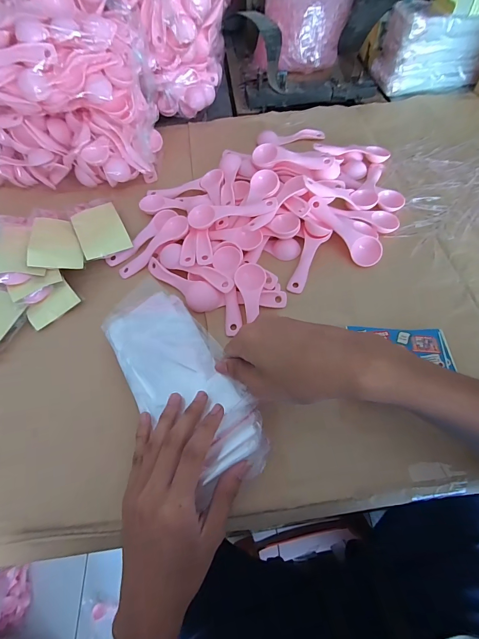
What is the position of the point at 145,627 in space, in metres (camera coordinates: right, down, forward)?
(-0.066, 0.218, 0.216)

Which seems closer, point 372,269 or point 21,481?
point 21,481

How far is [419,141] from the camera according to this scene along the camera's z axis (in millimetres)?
486

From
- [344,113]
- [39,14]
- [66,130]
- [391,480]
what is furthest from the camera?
[344,113]

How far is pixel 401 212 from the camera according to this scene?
413 mm

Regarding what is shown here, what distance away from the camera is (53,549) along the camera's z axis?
0.875 ft

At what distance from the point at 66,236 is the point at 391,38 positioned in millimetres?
636

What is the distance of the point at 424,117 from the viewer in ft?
1.719

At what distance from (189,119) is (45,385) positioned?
50.3 cm

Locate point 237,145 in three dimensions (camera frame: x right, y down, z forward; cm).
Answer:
(-0.3, -28.6, 50.1)

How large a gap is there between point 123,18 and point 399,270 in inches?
19.08

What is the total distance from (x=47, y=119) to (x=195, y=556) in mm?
557

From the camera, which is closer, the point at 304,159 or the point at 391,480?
the point at 391,480

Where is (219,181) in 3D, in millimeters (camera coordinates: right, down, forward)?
(-28, -195, 432)

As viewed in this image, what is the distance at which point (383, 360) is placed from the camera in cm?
20.4

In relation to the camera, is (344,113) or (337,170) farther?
(344,113)

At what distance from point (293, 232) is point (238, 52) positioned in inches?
23.85

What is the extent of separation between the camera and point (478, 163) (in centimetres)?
44.4

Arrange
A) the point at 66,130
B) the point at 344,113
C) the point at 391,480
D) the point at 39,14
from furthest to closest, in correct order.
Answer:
the point at 344,113
the point at 66,130
the point at 39,14
the point at 391,480

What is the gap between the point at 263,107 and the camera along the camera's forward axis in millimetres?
555

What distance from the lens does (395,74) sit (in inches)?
21.36

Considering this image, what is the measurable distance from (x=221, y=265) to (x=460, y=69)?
59.0 centimetres

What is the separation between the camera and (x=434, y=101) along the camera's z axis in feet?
1.796
